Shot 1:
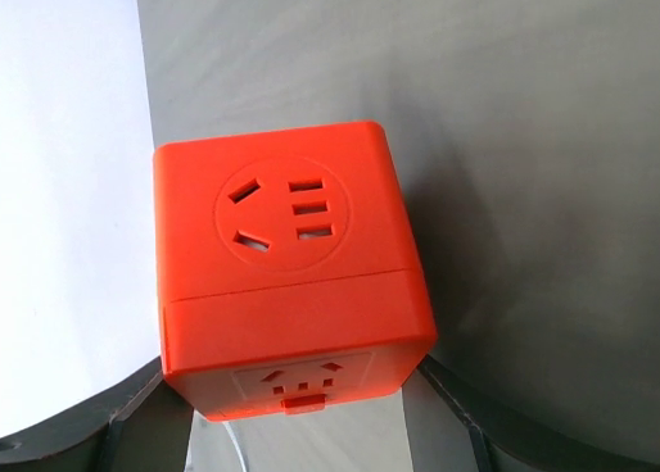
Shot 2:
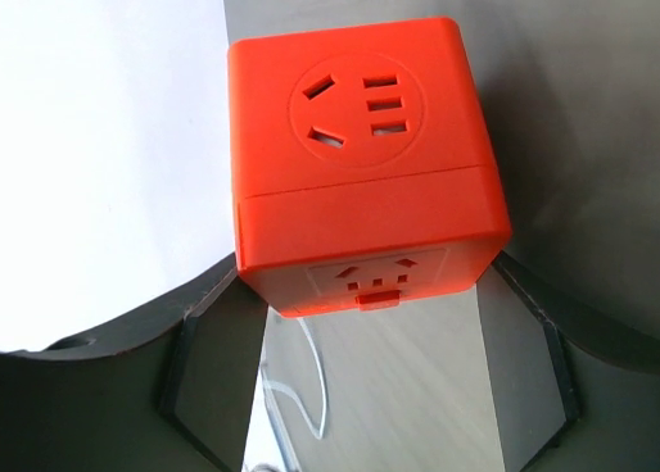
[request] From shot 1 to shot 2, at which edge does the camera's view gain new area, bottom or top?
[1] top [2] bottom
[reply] 2
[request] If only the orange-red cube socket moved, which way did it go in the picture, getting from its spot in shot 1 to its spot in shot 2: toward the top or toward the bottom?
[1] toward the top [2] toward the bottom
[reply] 1
